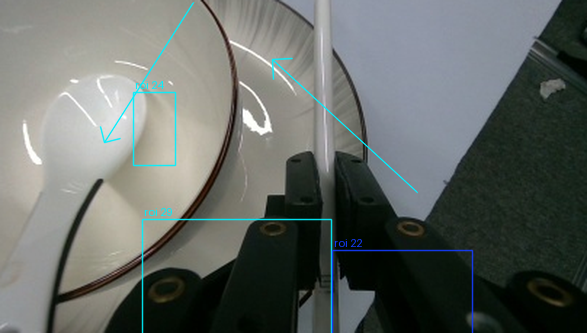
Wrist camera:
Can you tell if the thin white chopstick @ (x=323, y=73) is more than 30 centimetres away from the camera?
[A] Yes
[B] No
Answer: B
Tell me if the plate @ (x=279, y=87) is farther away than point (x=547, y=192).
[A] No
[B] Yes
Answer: A
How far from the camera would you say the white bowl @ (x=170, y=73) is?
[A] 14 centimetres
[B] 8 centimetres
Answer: A
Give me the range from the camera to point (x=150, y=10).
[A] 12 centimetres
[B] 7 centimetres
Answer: A
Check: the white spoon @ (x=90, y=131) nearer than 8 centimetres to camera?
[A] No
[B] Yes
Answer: A
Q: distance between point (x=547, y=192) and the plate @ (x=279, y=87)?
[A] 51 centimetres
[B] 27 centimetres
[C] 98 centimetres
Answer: C
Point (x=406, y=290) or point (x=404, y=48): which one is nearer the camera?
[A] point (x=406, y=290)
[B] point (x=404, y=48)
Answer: A
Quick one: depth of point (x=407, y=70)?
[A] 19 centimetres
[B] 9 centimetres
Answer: A
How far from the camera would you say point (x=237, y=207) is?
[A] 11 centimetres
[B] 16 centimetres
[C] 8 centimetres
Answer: B
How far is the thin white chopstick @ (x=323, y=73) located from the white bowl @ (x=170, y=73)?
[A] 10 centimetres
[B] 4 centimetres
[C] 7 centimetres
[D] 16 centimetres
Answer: C
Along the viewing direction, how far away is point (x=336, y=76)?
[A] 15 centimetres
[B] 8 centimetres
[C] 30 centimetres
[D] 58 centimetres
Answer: A
